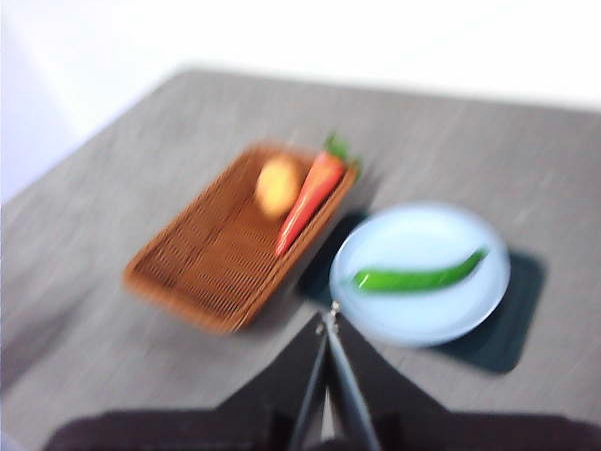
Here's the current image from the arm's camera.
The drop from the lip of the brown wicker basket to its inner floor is 2.2 inches.
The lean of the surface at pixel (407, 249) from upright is 87 degrees.
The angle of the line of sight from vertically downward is 46 degrees.
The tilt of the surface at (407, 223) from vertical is 59 degrees.
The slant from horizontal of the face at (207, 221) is 75 degrees.
